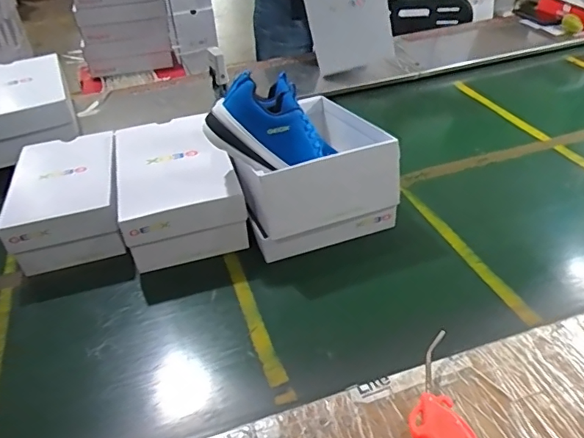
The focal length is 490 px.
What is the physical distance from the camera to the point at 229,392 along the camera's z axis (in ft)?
1.966

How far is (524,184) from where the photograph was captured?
0.908 m

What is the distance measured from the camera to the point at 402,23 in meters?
1.752

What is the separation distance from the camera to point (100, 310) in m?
0.717

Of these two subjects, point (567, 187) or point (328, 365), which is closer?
point (328, 365)

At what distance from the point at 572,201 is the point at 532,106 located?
2.491 feet

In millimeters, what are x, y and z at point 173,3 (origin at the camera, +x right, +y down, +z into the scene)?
(-501, -912, 2057)

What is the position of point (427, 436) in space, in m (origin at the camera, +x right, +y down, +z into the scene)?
(0.135, 0.217, 0.488)

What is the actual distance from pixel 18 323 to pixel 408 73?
103.1cm

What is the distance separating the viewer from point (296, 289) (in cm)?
73.5

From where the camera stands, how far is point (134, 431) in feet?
1.860

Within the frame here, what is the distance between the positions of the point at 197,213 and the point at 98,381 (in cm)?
26.5

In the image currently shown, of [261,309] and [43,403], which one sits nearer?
[43,403]

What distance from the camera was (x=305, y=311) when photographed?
699 millimetres

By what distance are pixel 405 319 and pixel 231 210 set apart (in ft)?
0.998

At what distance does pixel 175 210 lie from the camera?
0.718 m

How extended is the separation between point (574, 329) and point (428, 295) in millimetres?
185

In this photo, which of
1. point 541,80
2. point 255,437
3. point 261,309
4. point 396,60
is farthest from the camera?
point 541,80

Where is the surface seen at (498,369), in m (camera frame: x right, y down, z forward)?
(0.241, 0.175, 0.571)

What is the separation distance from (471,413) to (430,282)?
0.744ft

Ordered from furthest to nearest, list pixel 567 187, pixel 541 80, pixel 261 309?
1. pixel 541 80
2. pixel 567 187
3. pixel 261 309

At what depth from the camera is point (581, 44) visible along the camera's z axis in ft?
4.679

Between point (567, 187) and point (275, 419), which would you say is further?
point (567, 187)
